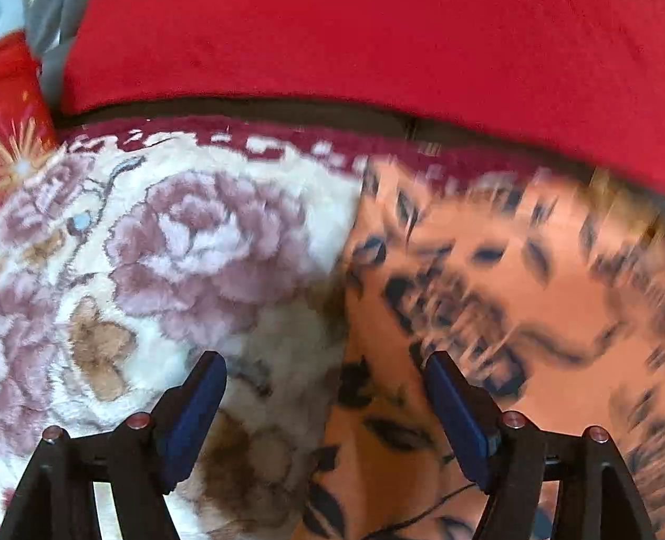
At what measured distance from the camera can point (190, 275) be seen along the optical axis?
190 mm

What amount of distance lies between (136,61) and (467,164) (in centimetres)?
43.2

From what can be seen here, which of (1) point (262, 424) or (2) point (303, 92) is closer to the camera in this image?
(1) point (262, 424)

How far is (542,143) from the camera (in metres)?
0.29

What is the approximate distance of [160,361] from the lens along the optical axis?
157mm

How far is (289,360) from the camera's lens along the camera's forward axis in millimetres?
175

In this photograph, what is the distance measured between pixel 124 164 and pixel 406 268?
0.872 ft

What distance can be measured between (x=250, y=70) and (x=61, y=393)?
13.83 inches

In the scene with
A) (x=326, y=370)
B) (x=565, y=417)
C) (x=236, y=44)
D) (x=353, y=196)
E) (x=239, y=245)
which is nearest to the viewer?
(x=565, y=417)

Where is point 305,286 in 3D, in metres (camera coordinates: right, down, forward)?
(-0.017, 0.011, 0.201)

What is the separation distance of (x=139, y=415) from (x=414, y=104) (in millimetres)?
345

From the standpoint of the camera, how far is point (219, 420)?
147mm

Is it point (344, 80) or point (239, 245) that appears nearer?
point (239, 245)

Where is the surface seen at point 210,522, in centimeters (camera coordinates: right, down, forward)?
(-5.9, 12.5, 11.4)

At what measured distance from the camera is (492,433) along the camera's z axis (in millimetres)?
69

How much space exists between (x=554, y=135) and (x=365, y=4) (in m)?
0.26

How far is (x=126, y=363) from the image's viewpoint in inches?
5.88

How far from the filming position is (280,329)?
18.3 cm

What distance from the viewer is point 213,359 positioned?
10.5 cm

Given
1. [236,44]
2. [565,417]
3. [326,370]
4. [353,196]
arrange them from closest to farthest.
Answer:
1. [565,417]
2. [326,370]
3. [353,196]
4. [236,44]

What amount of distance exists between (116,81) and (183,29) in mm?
122

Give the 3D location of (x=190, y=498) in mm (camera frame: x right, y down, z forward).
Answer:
(-69, 114, 119)

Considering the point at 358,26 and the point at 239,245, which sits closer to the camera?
the point at 239,245
